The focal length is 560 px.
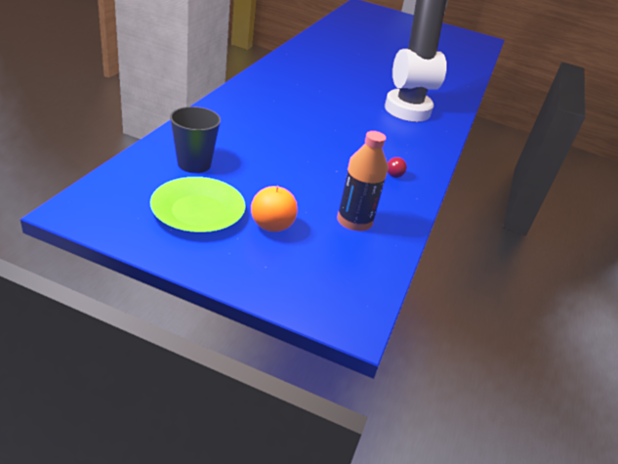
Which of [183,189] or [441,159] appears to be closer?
[183,189]

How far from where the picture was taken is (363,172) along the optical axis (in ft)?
2.862

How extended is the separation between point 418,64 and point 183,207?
0.645 metres

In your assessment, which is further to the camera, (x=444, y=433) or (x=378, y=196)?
(x=444, y=433)

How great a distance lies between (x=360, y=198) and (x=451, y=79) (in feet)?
2.704

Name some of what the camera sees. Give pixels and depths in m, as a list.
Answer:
- plate (197, 204): 0.926 m
- ball (396, 167): 1.070 m
- cup (194, 141): 0.953 m
- bottle (363, 185): 0.885 m

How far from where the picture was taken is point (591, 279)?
2.134m

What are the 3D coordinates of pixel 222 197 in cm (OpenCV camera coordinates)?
(-14.7, -5.8, 94.4)

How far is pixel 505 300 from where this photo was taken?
196.4cm

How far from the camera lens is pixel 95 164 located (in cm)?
224.0

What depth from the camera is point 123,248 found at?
821mm

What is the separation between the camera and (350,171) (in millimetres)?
890

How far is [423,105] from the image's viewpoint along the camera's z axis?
1.309m

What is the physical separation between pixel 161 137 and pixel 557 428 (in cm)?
132.4

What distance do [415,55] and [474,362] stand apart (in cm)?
96.4

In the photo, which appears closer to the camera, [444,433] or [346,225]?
[346,225]

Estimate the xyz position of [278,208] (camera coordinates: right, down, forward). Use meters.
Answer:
(-0.047, -0.036, 0.861)

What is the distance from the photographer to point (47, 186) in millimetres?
2085
